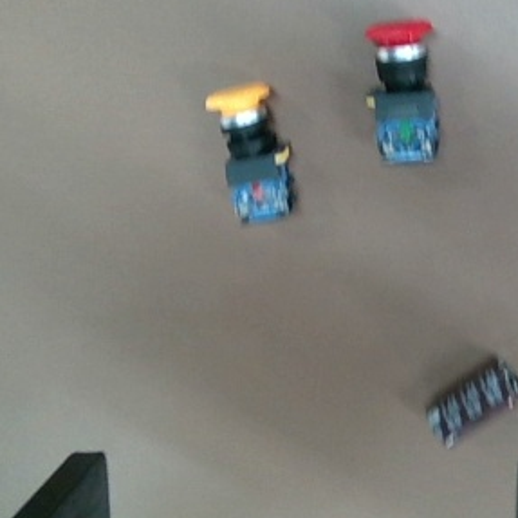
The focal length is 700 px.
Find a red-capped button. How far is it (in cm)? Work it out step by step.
Position in the image: (399, 33)
Opposite edges: (367, 36), (432, 29)
Span in pixels = √((432 - 367)² + (36 - 29)²) = 65 px
Actual span ≈ 3.6 cm
Depth = focal length · actual span / span in pixels = 700 · 3.6 / 65 = 38.8 cm
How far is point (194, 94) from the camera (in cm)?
43.9
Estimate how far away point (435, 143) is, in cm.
40.8
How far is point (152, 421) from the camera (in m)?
0.522
